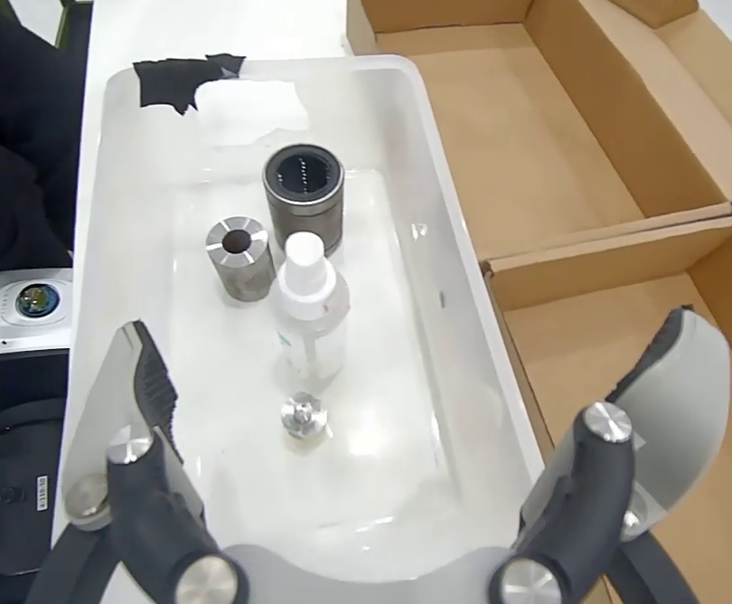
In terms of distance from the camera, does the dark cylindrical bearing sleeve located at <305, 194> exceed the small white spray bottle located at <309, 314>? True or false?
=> True
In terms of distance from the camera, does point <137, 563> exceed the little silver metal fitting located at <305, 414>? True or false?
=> False
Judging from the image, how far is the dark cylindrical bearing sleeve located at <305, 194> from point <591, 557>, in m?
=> 0.240 m
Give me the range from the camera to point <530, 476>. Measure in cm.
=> 18.1 cm
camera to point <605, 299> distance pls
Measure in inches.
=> 12.7 in
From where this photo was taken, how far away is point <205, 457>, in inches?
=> 10.6 in
